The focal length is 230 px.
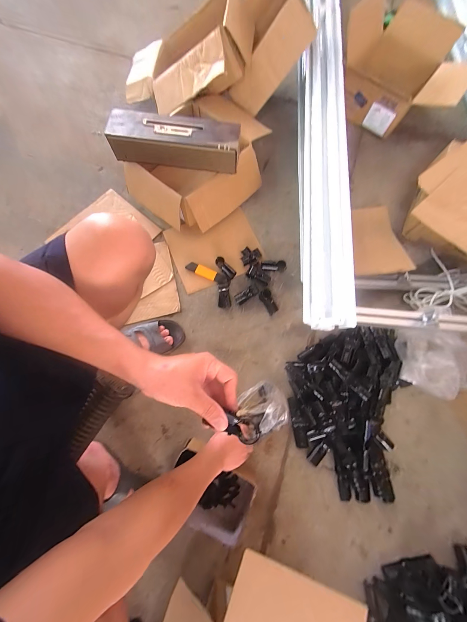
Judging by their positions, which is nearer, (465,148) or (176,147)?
(176,147)

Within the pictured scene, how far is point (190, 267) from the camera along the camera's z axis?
77.3 centimetres

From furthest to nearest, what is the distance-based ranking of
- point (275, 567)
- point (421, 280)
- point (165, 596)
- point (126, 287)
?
point (421, 280), point (165, 596), point (275, 567), point (126, 287)

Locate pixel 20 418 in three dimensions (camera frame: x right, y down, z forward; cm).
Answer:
(-32.4, 16.3, 35.2)

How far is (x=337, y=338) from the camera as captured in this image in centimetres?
71.4

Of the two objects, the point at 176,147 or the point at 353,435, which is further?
the point at 176,147

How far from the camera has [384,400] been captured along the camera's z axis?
2.191 feet

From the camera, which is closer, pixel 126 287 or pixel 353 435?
pixel 126 287

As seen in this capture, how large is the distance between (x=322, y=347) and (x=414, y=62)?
1.384 meters

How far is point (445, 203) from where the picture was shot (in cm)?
75.2

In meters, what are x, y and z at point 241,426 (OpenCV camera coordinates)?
(0.021, 0.293, 0.590)

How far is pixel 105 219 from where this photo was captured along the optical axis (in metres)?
0.345

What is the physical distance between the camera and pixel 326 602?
1.436 feet

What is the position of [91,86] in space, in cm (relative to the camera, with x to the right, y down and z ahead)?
(-66.9, -106.0, 109.3)

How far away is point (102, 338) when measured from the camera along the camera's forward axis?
302 mm

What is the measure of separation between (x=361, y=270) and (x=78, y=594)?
0.896m

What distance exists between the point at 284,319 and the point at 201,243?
0.372 meters

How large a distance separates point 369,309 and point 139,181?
824mm

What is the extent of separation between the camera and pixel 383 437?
63.2cm

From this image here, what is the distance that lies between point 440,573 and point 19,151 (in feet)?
6.551

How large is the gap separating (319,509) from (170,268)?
2.663 ft

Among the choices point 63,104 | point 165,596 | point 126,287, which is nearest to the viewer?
point 126,287

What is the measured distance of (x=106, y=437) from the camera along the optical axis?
63.9 centimetres
